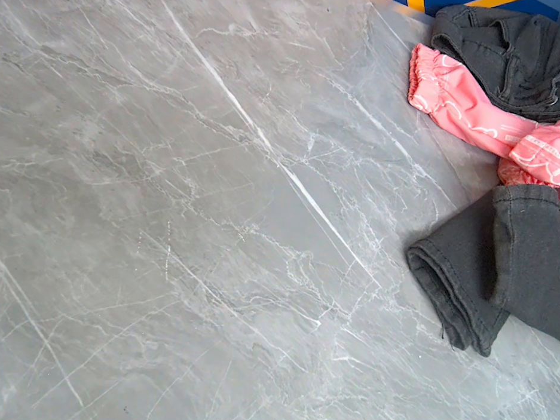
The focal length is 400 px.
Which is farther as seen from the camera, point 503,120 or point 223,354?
point 503,120

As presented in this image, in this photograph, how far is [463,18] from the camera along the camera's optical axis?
1.718ft

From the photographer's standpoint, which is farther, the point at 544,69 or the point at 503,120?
the point at 544,69

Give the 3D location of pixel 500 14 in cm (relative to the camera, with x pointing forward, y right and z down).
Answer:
(53.6, 29.3, -24.0)

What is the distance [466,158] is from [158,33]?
1.113 ft

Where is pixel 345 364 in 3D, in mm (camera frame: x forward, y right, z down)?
(310, 52, 115)

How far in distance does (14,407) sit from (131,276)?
93mm

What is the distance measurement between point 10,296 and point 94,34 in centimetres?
19.7

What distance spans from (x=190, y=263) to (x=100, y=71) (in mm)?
156

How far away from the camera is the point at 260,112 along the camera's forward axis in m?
0.364

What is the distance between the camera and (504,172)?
442 mm

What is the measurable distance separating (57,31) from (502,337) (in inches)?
18.15

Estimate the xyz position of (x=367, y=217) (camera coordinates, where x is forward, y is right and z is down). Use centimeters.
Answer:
(37.0, 8.1, 0.7)

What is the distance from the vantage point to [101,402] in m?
0.244

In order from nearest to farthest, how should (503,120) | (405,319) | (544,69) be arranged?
(405,319) < (503,120) < (544,69)

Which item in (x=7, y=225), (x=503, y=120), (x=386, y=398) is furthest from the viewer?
(x=503, y=120)

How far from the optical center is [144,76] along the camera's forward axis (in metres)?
0.335

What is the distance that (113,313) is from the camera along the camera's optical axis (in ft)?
0.868

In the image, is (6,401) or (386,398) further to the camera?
(386,398)

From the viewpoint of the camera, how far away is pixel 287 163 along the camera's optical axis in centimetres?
35.6

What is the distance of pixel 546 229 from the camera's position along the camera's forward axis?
1.205 feet

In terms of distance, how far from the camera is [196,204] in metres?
0.312

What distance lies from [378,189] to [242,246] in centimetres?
15.0
